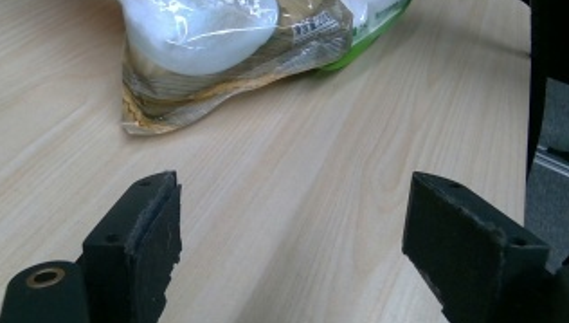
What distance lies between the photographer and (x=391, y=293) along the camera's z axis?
16.7cm

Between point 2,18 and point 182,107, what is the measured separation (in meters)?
0.136

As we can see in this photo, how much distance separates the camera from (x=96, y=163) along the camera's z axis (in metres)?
0.177

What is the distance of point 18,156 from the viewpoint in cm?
17.1

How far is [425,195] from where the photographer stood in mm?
96

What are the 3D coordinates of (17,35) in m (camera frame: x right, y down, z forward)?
(-0.157, -0.074, 0.221)

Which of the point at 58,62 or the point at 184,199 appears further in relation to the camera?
the point at 58,62

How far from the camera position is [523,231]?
0.075 m

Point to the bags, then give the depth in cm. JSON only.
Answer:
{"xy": [193, 13], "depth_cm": 20.3}

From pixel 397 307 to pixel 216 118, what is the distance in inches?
5.03

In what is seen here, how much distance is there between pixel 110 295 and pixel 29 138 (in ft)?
0.491

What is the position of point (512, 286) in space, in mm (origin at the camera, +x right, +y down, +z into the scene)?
(41, 22, 72)

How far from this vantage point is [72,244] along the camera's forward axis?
15.1 cm

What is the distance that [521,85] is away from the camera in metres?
0.291

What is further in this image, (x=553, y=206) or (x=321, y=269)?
(x=553, y=206)

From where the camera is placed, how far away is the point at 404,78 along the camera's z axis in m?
0.268

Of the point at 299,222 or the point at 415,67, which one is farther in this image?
the point at 415,67

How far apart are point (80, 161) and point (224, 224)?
7.4cm
